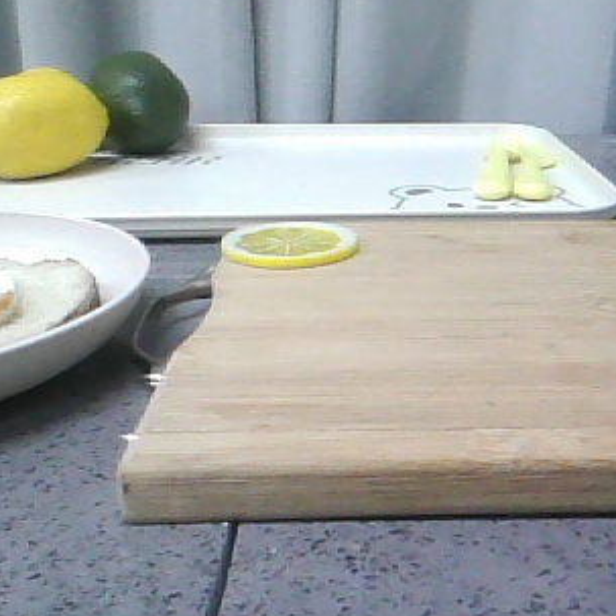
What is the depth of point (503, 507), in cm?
25.8
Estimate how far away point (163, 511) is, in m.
0.26
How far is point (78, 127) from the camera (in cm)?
60.7
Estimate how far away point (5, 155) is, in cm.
58.6
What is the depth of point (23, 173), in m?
0.60
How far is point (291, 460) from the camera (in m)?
0.26
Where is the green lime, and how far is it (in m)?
(149, 104), 0.651 m
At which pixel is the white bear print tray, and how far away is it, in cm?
(480, 181), 56.7 cm
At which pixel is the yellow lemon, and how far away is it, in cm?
(27, 122), 58.6 cm
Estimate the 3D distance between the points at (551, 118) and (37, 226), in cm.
49.7
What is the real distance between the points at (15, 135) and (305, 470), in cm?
42.5
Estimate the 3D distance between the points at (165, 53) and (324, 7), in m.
0.13
